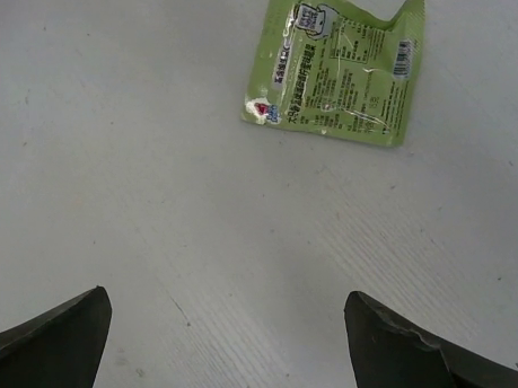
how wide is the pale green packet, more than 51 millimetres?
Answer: yep
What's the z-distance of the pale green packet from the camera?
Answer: roughly 273 millimetres
